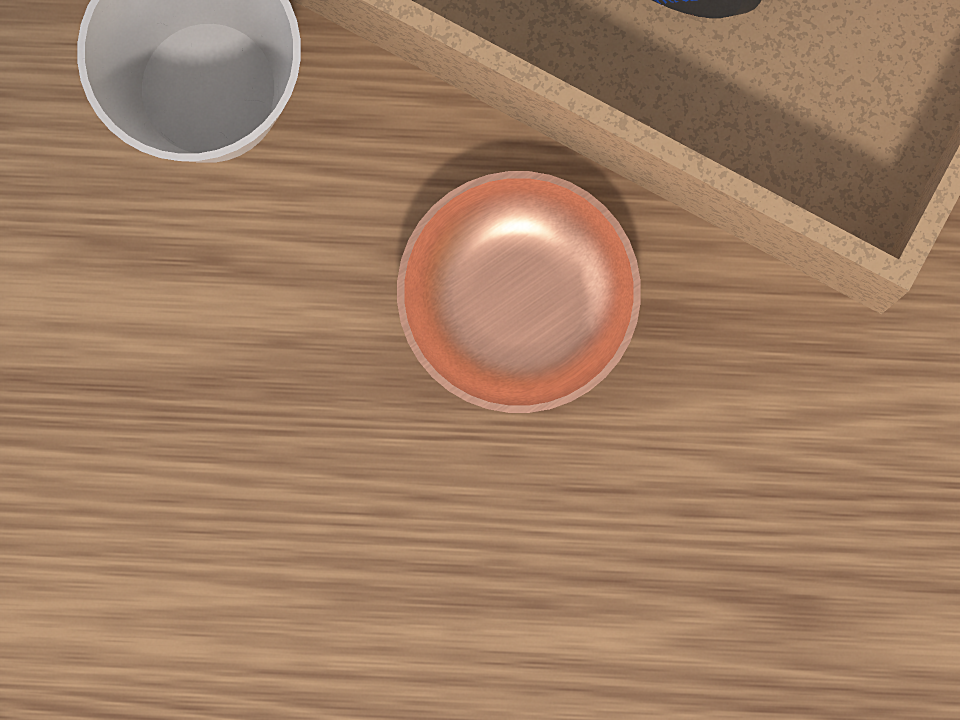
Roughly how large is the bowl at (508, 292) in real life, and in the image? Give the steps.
Actual span ~ 10.0 cm
Endpoints: (397, 292), (640, 292)
Span in pixels = 640 - 397 = 243 px
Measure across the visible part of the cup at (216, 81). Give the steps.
Actual span ~ 8.5 cm
Endpoints: (81, 81), (295, 81)
Span in pixels = 295 - 81 = 214 px
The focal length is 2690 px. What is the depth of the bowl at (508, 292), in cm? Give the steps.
Distance = focal length * actual span / span in pixels = 2690 * 10.0 / 243 = 110.7 cm
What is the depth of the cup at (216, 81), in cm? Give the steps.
Distance = focal length * actual span / span in pixels = 2690 * 8.5 / 214 = 106.8 cm
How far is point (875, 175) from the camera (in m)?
1.142
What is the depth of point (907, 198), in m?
1.141
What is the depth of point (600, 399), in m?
1.135
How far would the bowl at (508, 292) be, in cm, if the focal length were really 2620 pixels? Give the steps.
Distance = focal length * actual span / span in pixels = 2620 * 10.0 / 243 = 107.8 cm
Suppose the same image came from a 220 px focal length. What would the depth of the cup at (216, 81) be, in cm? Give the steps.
Distance = focal length * actual span / span in pixels = 220 * 8.5 / 214 = 8.7 cm
